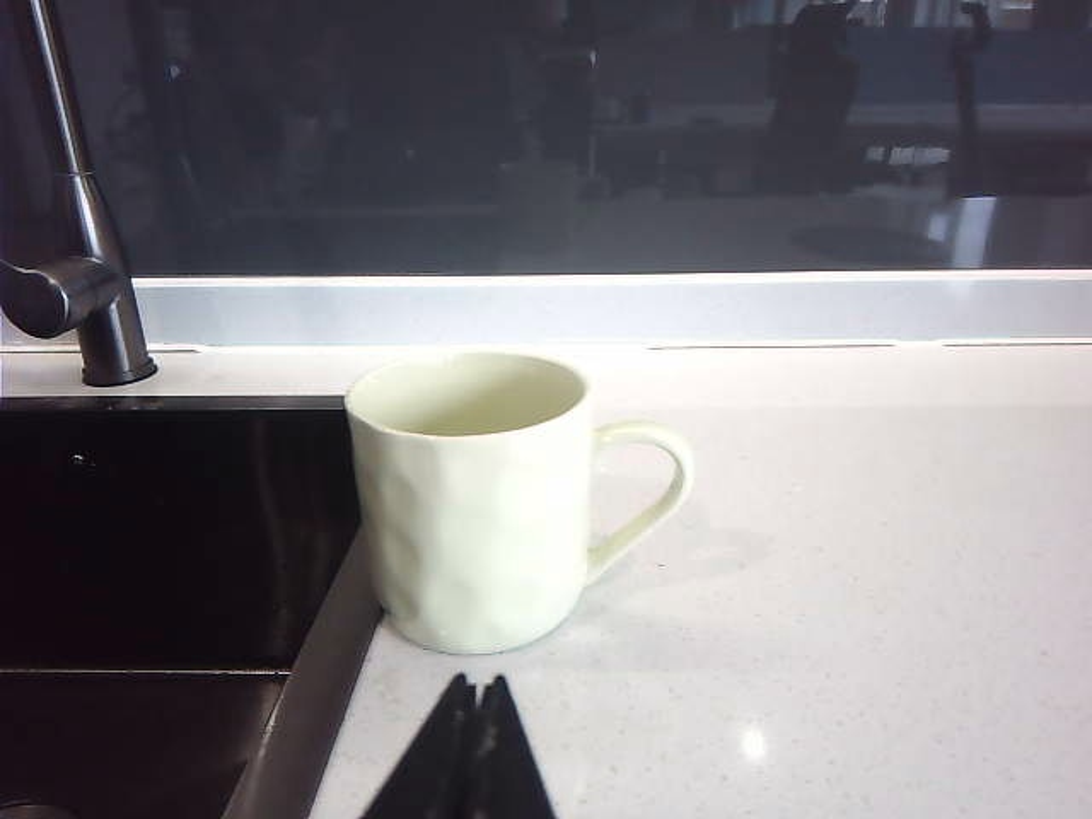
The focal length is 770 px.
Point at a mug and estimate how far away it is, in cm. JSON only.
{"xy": [475, 444], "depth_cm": 24.1}
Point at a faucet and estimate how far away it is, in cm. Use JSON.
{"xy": [81, 290], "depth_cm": 49.6}
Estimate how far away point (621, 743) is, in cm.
24.3
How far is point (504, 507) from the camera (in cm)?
25.2
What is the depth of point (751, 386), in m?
0.528
